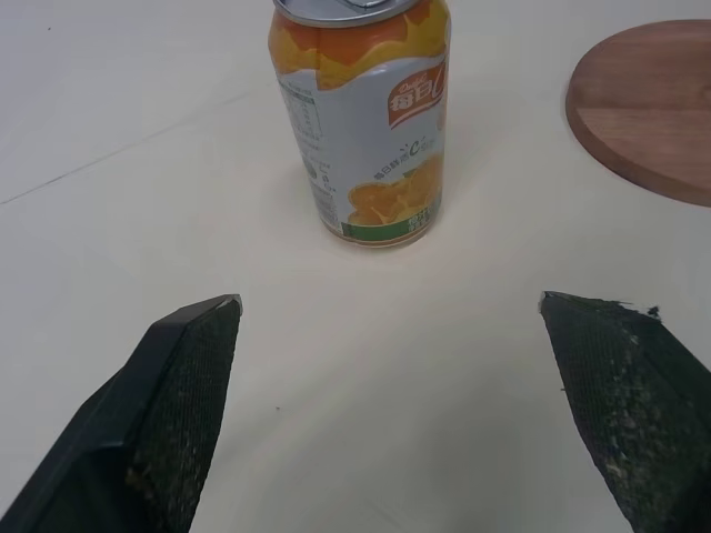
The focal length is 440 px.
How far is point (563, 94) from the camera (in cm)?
25.7
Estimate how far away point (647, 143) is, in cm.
22.0
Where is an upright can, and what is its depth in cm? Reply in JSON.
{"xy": [362, 118], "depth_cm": 14.5}
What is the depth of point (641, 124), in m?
0.227
